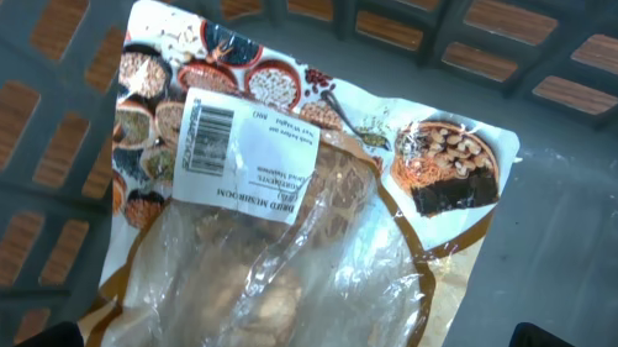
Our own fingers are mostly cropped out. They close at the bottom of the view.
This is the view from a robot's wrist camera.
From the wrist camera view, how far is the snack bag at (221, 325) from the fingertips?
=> 5.3cm
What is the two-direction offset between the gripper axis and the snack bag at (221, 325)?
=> left 2.4cm; down 2.9cm
